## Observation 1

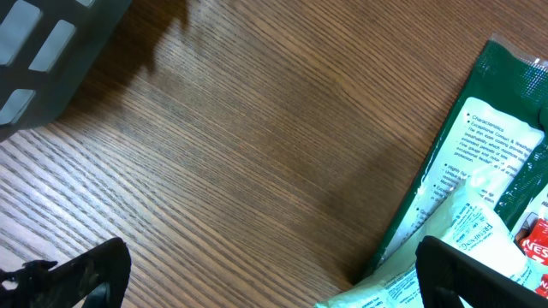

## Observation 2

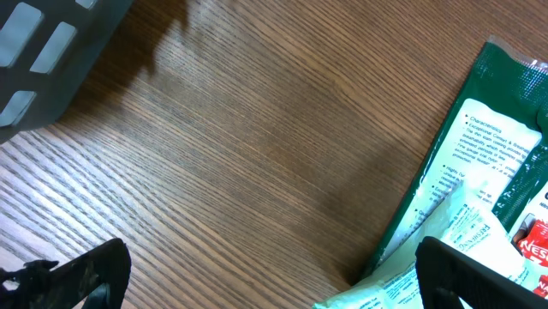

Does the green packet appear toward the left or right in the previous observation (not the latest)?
Right.
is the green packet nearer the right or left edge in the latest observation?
Right.
